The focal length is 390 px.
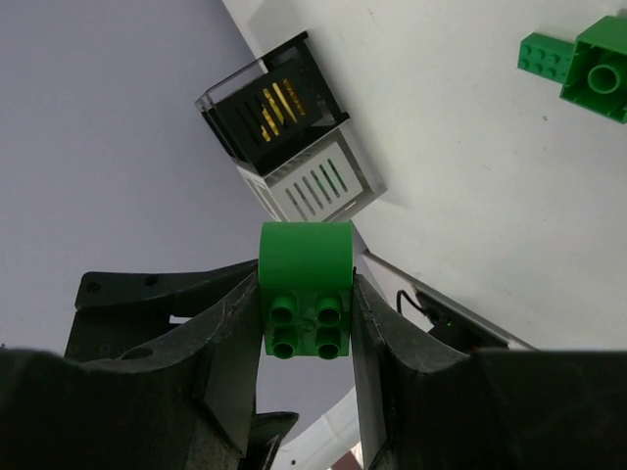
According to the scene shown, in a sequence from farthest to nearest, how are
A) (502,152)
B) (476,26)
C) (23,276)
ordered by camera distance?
1. (23,276)
2. (502,152)
3. (476,26)

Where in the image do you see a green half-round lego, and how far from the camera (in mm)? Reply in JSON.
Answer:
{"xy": [306, 257], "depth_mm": 128}

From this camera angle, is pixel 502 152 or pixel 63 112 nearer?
pixel 502 152

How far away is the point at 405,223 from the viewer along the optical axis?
529mm

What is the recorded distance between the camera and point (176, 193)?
0.682m

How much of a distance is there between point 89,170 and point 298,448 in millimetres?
540

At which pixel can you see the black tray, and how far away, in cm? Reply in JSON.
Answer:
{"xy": [260, 109], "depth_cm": 43.3}

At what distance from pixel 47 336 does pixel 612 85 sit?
2.698 feet

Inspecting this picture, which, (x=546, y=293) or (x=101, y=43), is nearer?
(x=546, y=293)

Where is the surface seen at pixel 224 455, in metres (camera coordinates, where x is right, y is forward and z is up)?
(-0.022, 0.088, -0.051)

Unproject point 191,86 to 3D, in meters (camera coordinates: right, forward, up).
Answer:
(-0.221, 0.651, 0.249)

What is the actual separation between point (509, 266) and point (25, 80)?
711 mm

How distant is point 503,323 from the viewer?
462mm

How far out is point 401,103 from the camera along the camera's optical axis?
349 mm

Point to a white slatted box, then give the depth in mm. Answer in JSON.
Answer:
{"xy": [323, 180], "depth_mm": 481}

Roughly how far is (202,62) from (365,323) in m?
0.670

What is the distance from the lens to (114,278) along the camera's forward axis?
21.6 cm

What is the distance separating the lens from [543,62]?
7.77 inches

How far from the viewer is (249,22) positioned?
55.0cm

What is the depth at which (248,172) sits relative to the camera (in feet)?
1.703
